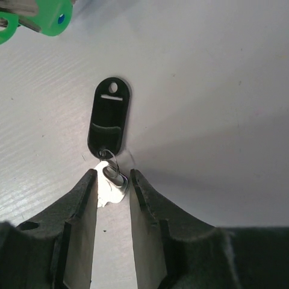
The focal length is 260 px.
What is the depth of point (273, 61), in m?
0.119
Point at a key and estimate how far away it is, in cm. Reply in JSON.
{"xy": [111, 188], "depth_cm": 15.8}
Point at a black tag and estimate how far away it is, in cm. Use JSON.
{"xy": [109, 117], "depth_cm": 15.4}
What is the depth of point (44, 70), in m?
0.172
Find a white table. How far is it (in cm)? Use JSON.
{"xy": [250, 120], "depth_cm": 12.5}
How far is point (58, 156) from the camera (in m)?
0.173
